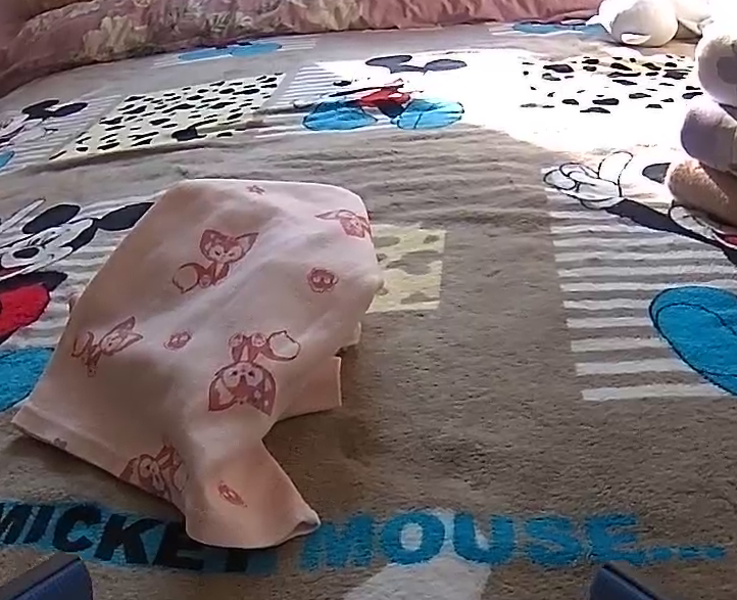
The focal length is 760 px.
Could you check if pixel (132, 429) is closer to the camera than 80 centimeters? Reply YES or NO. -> YES.
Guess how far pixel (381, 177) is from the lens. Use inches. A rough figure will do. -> 26 inches.
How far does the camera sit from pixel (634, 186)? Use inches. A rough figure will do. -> 24 inches.
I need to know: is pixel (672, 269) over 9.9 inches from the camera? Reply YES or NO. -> YES.
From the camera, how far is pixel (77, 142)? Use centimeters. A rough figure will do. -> 93 centimeters.
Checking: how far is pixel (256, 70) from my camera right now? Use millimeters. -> 1119 millimeters.
